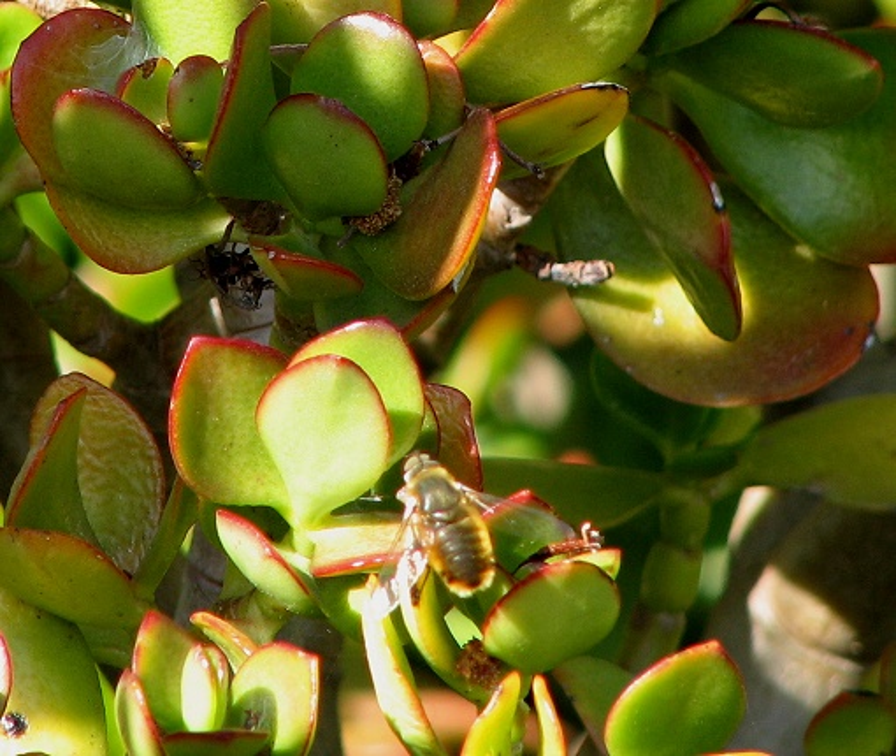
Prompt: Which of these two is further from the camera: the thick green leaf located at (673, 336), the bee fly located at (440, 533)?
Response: The thick green leaf, I'd say.

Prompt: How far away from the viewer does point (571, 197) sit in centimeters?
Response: 25.7 cm from the camera.

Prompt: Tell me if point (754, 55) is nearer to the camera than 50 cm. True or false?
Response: true

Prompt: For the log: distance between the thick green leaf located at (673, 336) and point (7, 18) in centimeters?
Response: roughly 8.5 cm

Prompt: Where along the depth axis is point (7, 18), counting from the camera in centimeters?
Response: Roughly 24.5 cm.

